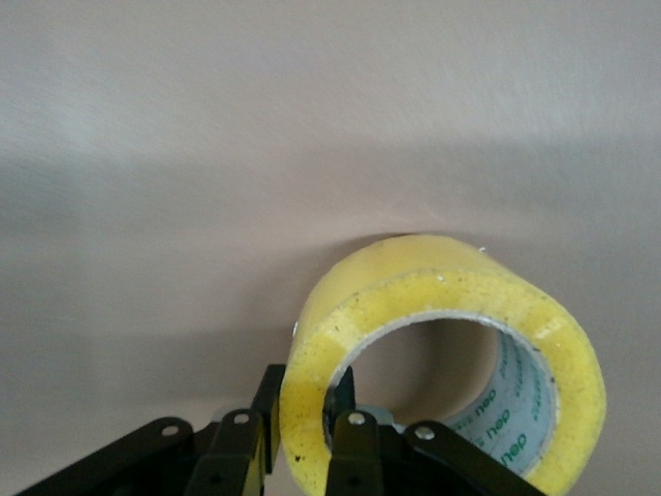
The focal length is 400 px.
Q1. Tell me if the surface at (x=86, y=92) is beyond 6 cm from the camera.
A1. Yes

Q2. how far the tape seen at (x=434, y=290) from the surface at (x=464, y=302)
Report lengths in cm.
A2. ~1.0 cm

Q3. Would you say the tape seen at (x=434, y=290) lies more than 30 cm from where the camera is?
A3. No

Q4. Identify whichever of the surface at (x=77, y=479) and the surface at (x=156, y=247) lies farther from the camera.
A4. The surface at (x=156, y=247)

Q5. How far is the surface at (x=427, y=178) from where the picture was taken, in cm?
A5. ~17.2 cm

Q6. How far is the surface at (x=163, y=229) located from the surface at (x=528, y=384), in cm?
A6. ~15.5 cm

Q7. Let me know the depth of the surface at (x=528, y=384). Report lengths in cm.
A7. ~14.4 cm

